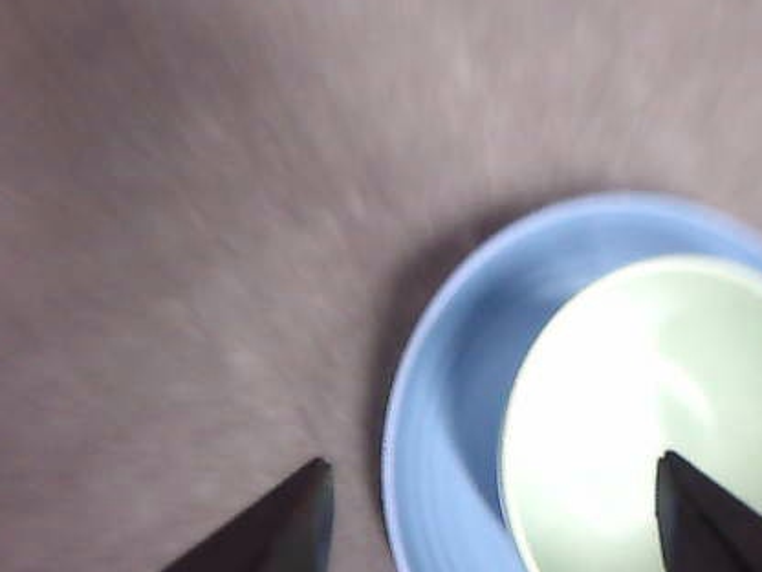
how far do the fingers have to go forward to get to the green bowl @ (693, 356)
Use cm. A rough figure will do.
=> 19
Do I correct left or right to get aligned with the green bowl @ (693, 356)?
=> right
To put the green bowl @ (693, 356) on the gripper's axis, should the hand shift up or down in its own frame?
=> down
